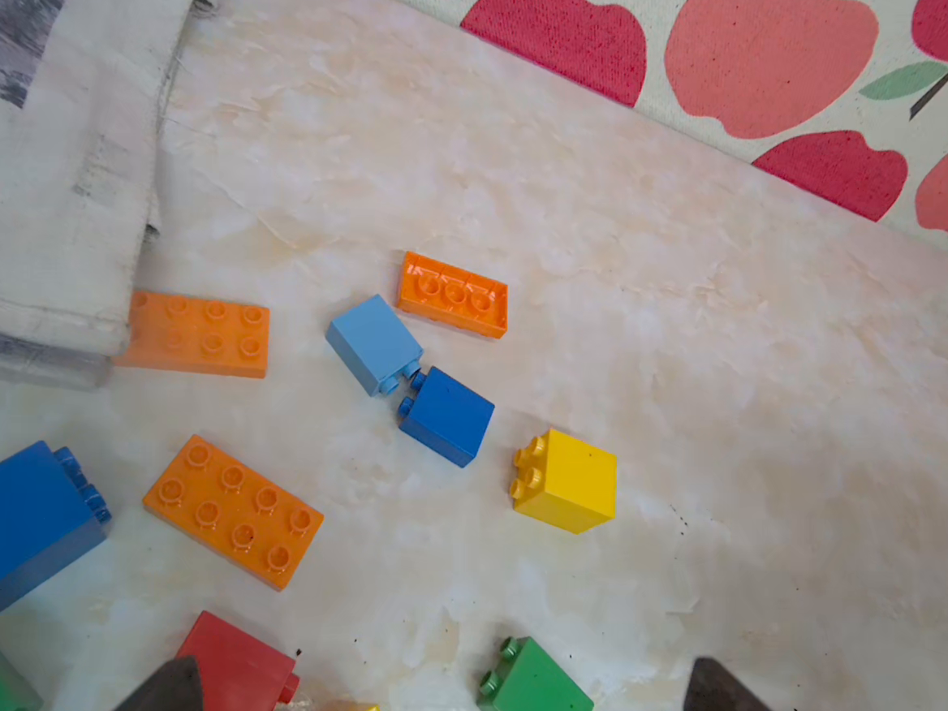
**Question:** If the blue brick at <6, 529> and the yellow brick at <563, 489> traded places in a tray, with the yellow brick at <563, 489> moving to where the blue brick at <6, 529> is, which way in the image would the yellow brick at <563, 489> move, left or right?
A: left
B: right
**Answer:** A

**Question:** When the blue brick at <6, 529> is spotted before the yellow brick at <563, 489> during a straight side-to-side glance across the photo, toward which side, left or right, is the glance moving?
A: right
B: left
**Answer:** A

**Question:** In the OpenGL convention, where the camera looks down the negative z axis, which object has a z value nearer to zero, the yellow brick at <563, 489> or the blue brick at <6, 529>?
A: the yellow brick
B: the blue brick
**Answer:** B

